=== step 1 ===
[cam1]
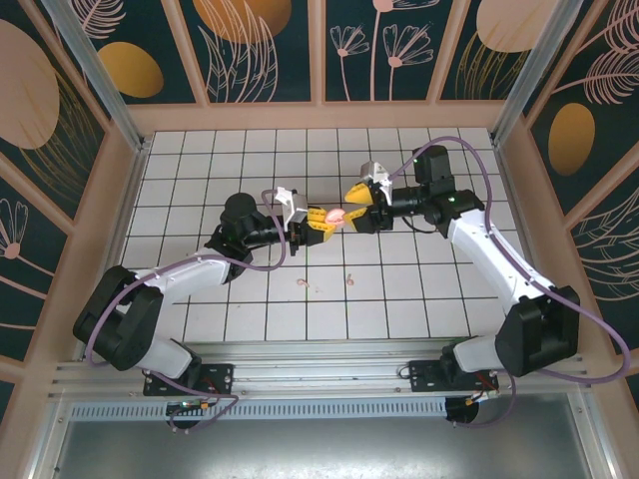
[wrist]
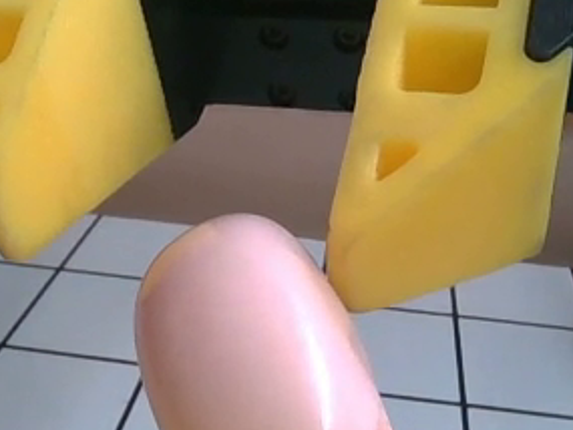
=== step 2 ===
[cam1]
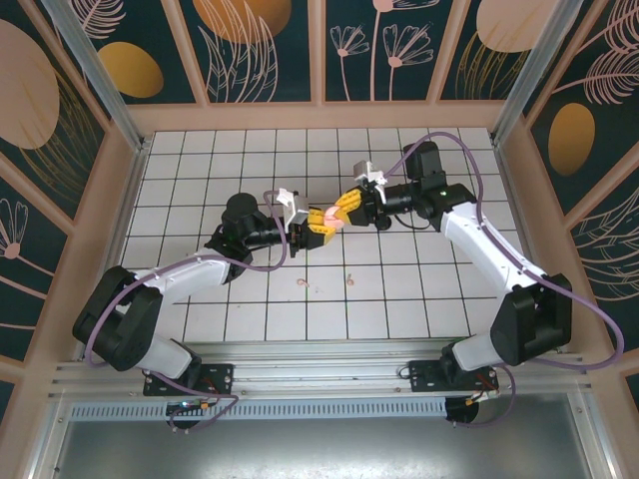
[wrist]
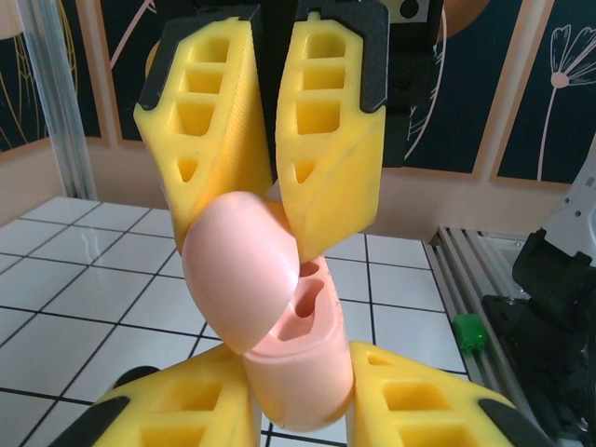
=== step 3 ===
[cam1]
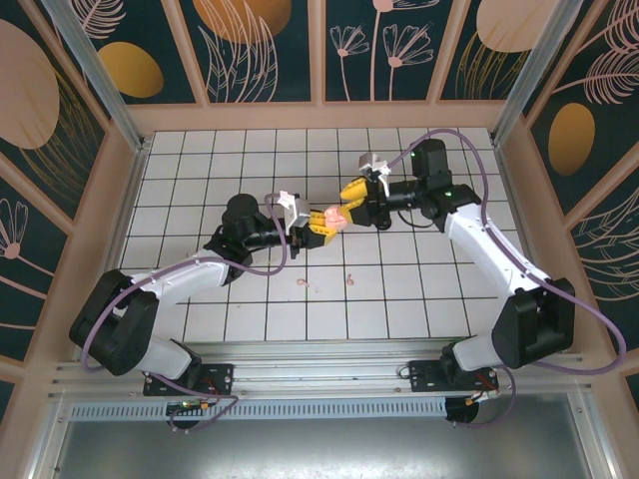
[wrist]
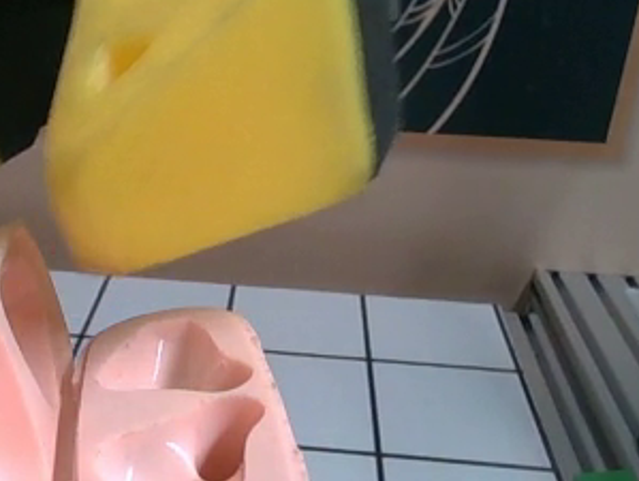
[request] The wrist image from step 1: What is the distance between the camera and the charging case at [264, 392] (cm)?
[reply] 6.9 centimeters
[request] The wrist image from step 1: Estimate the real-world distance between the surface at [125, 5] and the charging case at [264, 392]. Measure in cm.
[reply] 9.0 centimeters
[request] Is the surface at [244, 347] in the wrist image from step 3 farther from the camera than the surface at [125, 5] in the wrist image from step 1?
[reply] No
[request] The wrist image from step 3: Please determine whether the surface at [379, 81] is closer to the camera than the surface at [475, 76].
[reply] Yes
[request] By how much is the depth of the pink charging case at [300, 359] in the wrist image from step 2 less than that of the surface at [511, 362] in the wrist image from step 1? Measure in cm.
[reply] 47.1 centimeters
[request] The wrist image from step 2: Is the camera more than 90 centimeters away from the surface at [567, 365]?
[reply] No
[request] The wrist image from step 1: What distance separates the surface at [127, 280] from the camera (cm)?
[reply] 60.3 centimeters
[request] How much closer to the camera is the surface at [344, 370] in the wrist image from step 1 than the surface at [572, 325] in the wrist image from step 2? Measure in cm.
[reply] 28.0 centimeters
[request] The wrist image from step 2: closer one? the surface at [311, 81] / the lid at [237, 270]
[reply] The lid at [237, 270]
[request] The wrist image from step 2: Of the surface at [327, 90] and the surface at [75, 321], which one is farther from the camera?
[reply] The surface at [75, 321]
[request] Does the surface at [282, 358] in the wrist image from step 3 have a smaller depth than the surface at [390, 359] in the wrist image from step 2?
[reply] No
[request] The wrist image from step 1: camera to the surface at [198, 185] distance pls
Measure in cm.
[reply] 73.7 centimeters
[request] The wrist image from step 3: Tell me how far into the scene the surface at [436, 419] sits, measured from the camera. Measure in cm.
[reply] 53.3 centimeters
